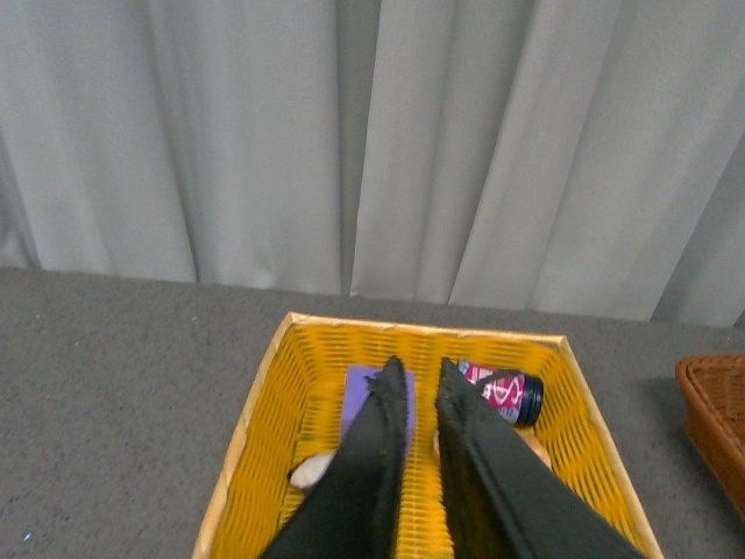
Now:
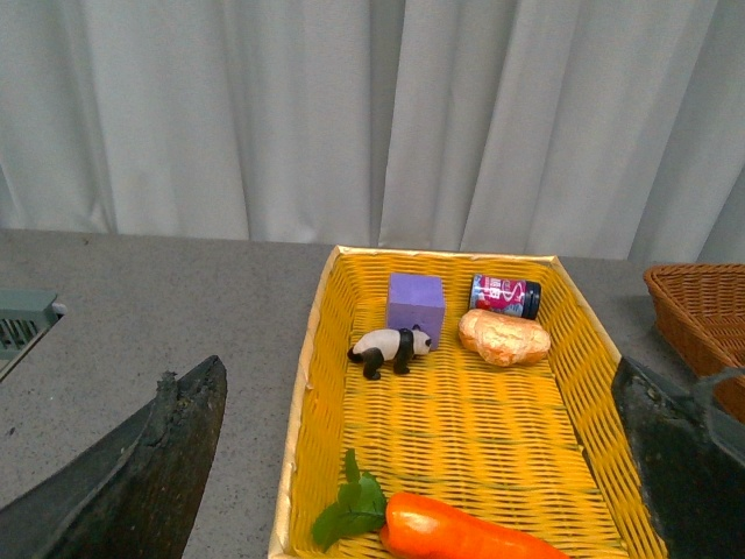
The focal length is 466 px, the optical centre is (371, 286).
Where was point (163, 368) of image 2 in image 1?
[47, 489]
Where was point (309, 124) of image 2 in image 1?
[260, 152]
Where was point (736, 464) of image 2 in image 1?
on the gripper
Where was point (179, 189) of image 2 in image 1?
[107, 222]
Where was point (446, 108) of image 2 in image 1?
[434, 139]
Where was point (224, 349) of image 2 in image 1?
[132, 458]
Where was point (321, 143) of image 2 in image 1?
[277, 176]
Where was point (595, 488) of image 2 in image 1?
out of view
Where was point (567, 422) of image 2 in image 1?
out of view
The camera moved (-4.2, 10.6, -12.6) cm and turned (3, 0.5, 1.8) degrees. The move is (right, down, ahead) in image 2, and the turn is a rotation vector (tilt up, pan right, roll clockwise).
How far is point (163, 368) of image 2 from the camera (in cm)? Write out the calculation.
In image 1: (47, 489)
Lens distortion: small
With the camera's turn undone = (47, 489) rotated by (-3, -0.5, -1.8) degrees = (40, 531)
Disparity in y = 531 - 368 = 163 px
Pixels from centre = 531 - 286 = 245 px
Depth = (focal length · move down - pixels from centre · move ahead) / disparity = (466 · 10.6 - 245 · (-12.6)) / 163 = (4939.6 - (-3087)) / 163 = 8026.6 / 163 = 49.2 cm
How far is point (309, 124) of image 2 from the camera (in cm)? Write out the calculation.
In image 1: (260, 152)
Lens distortion: small
With the camera's turn undone = (260, 152) rotated by (-3, -0.5, -1.8) degrees = (253, 181)
Disparity in y = 181 - 124 = 57 px
Pixels from centre = 181 - 286 = -105 px
Depth = (focal length · move down - pixels from centre · move ahead) / disparity = (466 · 10.6 - (-105) · (-12.6)) / 57 = (4939.6 - 1323) / 57 = 3616.6 / 57 = 63.4 cm
